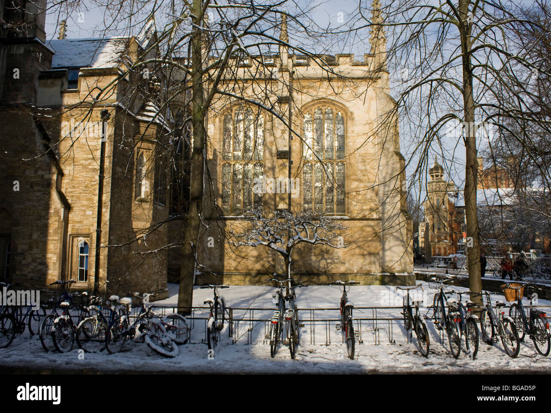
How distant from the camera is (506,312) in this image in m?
8.95

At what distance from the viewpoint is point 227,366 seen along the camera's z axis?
20.0 ft

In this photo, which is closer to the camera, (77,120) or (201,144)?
(201,144)

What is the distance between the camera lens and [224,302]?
8.16 meters

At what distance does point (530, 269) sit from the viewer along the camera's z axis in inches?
700

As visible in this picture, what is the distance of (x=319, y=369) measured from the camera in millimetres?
5979

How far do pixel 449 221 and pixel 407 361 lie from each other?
3.88 m

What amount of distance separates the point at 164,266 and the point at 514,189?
11.9 m

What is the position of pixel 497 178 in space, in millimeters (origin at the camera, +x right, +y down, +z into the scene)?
(4215, -529, 7019)

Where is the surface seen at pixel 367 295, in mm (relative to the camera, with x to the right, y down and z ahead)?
(3719, 3585, 14876)

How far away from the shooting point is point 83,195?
40.3 ft

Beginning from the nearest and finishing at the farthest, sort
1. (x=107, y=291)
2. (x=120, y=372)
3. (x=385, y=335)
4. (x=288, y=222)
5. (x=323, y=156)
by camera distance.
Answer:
1. (x=120, y=372)
2. (x=385, y=335)
3. (x=107, y=291)
4. (x=288, y=222)
5. (x=323, y=156)

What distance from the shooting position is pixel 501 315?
260 inches

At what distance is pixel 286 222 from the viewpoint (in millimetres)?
16108

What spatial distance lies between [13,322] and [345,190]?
48.8ft

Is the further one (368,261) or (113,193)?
(368,261)

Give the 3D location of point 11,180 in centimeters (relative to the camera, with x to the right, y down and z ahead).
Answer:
(-902, -88, 1265)

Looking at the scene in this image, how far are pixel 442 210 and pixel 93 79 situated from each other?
1188 centimetres

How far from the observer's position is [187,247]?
8402 millimetres

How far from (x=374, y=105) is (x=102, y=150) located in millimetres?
13411

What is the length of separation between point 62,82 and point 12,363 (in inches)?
400

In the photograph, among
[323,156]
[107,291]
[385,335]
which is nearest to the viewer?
[385,335]

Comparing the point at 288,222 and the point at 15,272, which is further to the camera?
the point at 288,222
